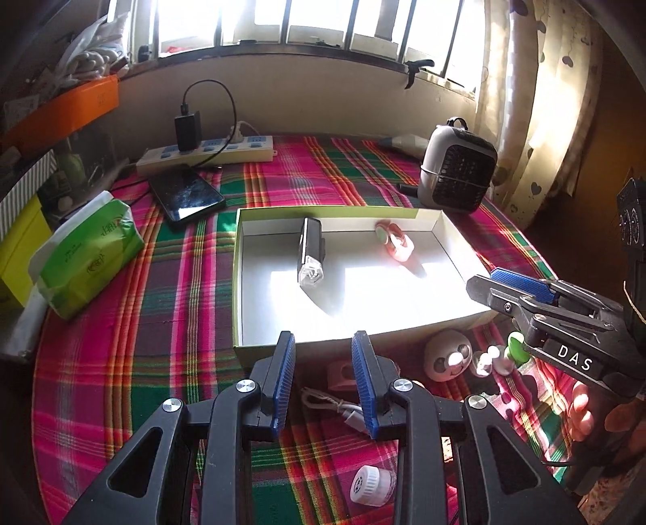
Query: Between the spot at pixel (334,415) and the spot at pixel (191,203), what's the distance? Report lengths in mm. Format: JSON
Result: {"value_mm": 283}
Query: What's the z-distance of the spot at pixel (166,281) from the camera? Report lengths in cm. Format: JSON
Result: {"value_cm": 20.6}
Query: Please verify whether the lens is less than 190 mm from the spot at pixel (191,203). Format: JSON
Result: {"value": false}
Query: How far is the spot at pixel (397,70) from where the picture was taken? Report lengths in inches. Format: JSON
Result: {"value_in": 16.7}
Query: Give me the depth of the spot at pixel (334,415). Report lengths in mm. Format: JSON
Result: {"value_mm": 154}
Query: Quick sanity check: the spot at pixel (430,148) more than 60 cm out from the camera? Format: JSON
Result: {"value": false}
